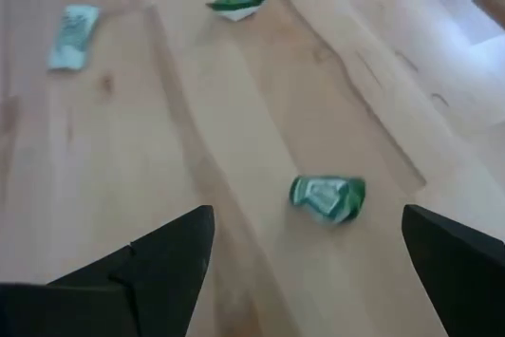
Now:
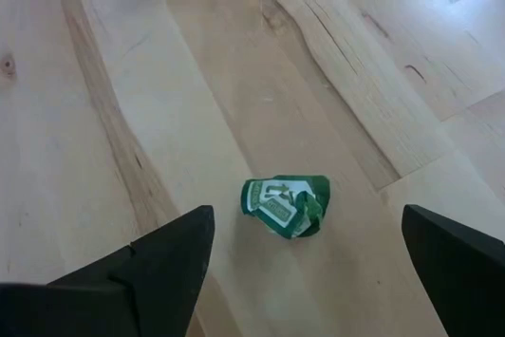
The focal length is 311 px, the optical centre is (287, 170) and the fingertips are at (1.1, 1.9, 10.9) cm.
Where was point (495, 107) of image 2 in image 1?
out of view
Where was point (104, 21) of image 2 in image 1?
[180, 53]
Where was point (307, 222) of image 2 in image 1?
[347, 210]
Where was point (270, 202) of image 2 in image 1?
[317, 191]
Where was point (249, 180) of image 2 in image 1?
[297, 177]
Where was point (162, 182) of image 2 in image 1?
[225, 179]
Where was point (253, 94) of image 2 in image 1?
[302, 112]
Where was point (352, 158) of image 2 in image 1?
[385, 165]
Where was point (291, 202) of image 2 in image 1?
[335, 192]
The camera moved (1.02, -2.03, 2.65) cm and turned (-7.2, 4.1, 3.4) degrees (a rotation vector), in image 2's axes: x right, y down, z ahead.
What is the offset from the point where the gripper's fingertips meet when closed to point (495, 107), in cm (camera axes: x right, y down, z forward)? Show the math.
In image 1: out of view, so can't triangulate
Depth ≈ 14.8 cm
Right of the camera = (x - centre x) × depth / focal length = (495 - 287) × 14.8 / 311 = 9.9 cm
Down from the camera = (y - centre y) × depth / focal length = (107 - 170) × 14.8 / 311 = -3.0 cm
Offset = (right, down, depth) - fingertips = (9.9, -3.0, 14.8) - (1.1, 1.9, 10.9) = (8.8, -4.9, 3.9) cm
Between the fingers? no
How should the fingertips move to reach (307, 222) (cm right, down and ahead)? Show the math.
In image 1: (347, 210)
Lens distortion: small
With the camera's turn undone = (347, 210) rotated by (7.2, -4.1, -3.4) degrees = (325, 168)
Shift in y = 168 - 222 = -54 px
Pixels from centre = 168 - 170 = -2 px
Depth = (focal length × move down - pixels from centre × move ahead) / shift = (311 × (-2.03) - (-2) × 2.65) / (-54) = (-631.33 - (-5.3)) / (-54) = -626.03 / (-54) = 11.6 cm
Right of the camera = (x - centre x) × depth / focal length = (307 - 287) × 11.6 / 311 = 0.7 cm
Down from the camera = (y - centre y) × depth / focal length = (222 - 170) × 11.6 / 311 = 1.9 cm
Offset = (right, down, depth) - fingertips = (0.7, 1.9, 11.6) - (1.1, 1.9, 10.9) = (-0.4, 0.0, 0.7) cm
Between the fingers? maybe
